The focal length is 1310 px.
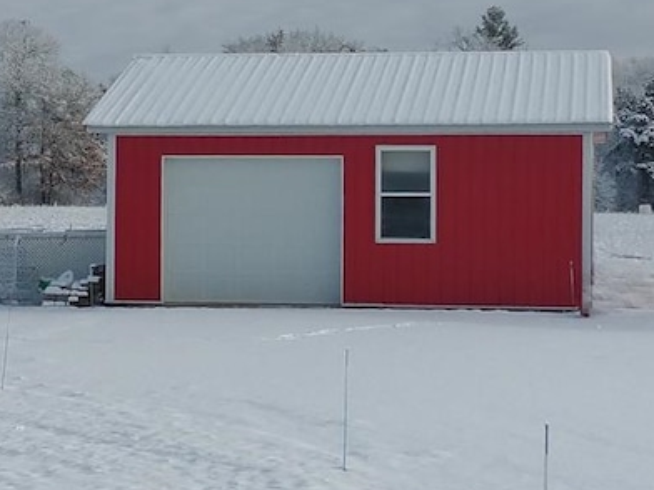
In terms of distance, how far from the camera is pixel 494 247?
17.2 metres

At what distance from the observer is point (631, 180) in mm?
60755

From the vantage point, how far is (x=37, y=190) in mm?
54854

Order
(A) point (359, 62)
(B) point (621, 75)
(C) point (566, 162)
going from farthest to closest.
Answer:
(B) point (621, 75)
(A) point (359, 62)
(C) point (566, 162)

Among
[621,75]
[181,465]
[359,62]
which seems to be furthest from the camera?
[621,75]

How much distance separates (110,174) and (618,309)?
23.4 ft

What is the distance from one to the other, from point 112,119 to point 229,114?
1602mm

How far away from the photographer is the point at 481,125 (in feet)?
55.7

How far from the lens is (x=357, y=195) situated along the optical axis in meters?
17.5

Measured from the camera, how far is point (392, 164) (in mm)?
17535

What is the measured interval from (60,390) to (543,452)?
13.7ft

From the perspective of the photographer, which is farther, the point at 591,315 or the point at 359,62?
the point at 359,62

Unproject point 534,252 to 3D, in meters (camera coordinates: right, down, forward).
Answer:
(2.67, 0.09, 17.08)

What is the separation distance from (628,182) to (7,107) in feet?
92.2

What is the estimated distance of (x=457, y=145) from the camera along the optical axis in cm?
1724

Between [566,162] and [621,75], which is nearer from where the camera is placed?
[566,162]

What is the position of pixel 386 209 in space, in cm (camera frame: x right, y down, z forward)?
(79, -48, 1749)

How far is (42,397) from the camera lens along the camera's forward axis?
34.0 feet

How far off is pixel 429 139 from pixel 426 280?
1.87m

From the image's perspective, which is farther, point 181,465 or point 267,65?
point 267,65

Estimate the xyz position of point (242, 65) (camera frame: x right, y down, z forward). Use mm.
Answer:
(-1307, -2786, 20283)

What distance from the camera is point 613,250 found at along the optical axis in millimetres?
29917

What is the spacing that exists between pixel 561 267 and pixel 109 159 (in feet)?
20.5
